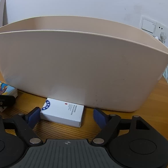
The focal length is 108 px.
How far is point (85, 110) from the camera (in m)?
0.17
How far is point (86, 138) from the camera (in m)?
0.13
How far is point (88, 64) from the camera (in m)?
0.11
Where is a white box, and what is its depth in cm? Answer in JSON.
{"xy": [63, 113], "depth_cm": 14.5}
